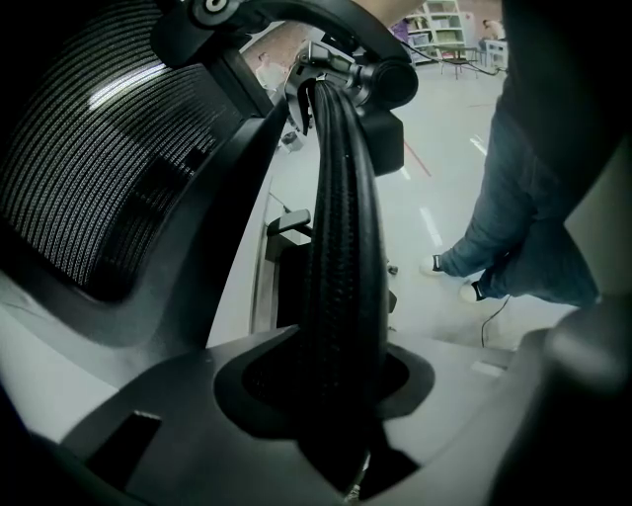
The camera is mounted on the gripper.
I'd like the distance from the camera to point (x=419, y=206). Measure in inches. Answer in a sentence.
In camera coordinates, point (x=419, y=206) has a depth of 40.7 inches.

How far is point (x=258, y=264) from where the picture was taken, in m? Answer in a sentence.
From the lens, point (x=258, y=264) is about 0.658 meters away.

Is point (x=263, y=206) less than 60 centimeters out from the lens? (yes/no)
no

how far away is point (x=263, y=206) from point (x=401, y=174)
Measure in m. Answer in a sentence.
The distance of point (x=401, y=174) from point (x=263, y=206) is about 1.269 meters.

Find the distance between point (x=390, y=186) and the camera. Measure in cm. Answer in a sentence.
In camera coordinates, point (x=390, y=186) has a depth of 122.8 centimeters.

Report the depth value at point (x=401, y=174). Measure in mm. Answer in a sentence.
Point (x=401, y=174) has a depth from the camera of 1207 millimeters.

